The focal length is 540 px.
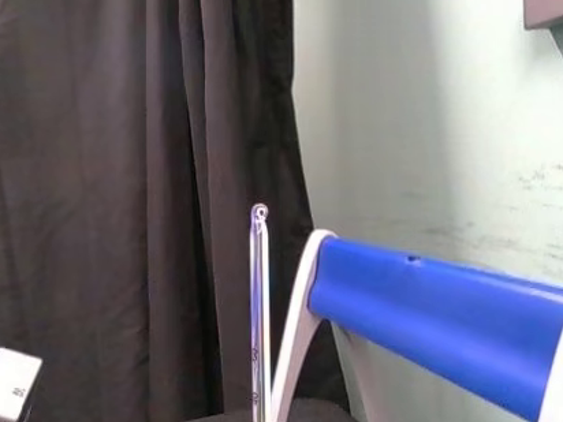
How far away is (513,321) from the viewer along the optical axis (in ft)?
0.967

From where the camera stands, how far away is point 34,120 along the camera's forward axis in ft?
3.644

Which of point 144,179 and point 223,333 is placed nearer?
point 223,333

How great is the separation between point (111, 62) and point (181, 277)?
0.471m

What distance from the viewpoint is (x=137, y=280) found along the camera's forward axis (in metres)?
1.060

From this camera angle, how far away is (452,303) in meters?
0.337

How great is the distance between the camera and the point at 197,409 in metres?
0.997

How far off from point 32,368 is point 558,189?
2.224 feet

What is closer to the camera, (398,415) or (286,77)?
(286,77)

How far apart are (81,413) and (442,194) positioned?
0.888m

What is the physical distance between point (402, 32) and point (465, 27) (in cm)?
15.8

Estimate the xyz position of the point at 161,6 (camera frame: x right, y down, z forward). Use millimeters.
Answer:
(-221, -377, 998)

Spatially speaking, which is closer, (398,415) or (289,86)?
(289,86)

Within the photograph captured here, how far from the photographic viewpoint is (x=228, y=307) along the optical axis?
903mm

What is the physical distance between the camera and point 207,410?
100.9 cm

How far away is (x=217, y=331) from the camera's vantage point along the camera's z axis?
3.300 feet

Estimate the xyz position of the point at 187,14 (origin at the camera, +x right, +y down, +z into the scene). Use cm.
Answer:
(-16.2, -33.8, 93.7)

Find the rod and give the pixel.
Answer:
(261, 322)
